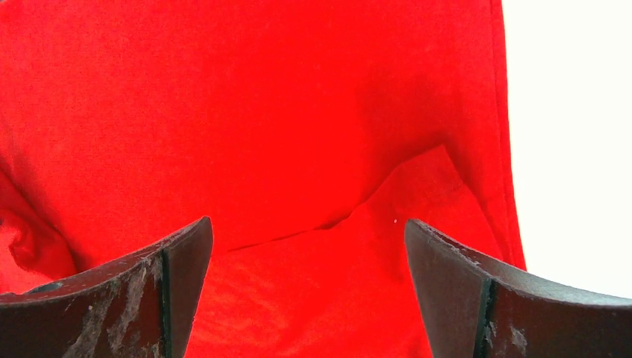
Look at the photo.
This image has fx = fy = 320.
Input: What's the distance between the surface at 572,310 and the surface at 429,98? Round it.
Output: about 14 centimetres
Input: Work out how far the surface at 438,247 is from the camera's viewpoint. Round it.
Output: about 11 centimetres
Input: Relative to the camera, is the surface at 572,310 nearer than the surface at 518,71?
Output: yes
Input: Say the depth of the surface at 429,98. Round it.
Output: about 18 centimetres
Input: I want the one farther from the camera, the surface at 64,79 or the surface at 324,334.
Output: the surface at 64,79
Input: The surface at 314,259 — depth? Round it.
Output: about 22 centimetres
